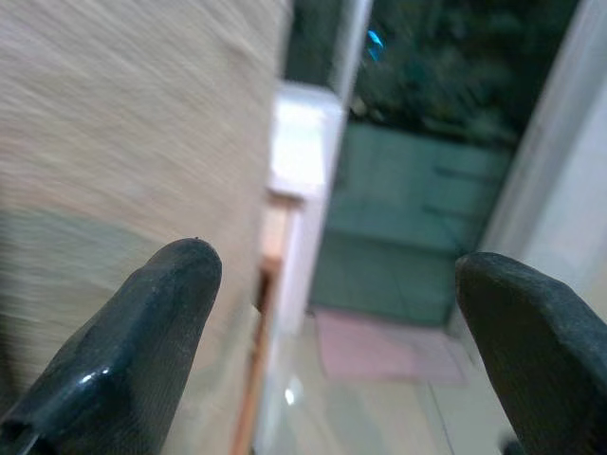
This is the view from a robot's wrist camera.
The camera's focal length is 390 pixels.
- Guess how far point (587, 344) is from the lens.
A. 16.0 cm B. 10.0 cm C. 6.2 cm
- C
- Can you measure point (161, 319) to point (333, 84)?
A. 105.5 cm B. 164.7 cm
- A
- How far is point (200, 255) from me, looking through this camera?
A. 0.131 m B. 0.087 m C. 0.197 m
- B
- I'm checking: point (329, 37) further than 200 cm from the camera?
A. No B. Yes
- A
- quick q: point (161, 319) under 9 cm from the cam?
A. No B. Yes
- B
